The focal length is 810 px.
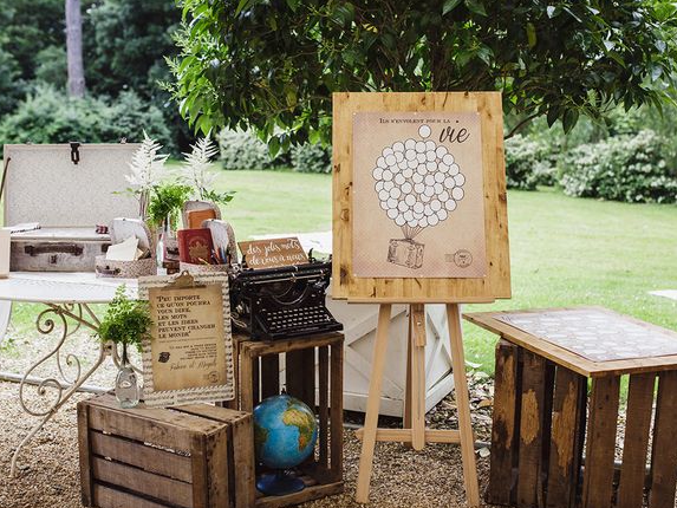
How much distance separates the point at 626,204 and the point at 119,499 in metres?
10.4

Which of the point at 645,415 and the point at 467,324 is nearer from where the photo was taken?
the point at 645,415

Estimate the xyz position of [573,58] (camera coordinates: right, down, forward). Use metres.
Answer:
(0.84, -0.69, 2.88)

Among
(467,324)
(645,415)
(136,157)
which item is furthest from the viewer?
(467,324)

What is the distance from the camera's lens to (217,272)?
2.80 metres

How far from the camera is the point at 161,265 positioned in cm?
313

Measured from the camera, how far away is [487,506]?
2.83 meters

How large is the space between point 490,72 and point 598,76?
1.46 feet

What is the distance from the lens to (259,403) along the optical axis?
2.97 metres

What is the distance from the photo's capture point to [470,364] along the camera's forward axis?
14.7ft

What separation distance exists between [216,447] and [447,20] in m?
1.66

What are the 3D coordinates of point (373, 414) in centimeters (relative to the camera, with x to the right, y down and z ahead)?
(12, 56, 281)

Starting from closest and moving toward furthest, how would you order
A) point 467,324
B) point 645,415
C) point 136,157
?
point 645,415 < point 136,157 < point 467,324

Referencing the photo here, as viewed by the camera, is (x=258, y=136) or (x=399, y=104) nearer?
(x=399, y=104)

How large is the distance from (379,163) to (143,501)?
1380 millimetres

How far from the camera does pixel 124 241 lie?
3.04 m

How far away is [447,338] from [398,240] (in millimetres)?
1193

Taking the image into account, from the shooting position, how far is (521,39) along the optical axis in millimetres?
2840

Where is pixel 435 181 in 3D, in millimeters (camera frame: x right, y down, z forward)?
(332, -249, 2780)

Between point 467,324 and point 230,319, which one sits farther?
point 467,324

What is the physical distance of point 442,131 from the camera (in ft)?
9.14

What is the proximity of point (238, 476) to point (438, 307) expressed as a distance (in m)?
1.40

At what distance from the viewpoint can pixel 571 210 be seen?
1119cm
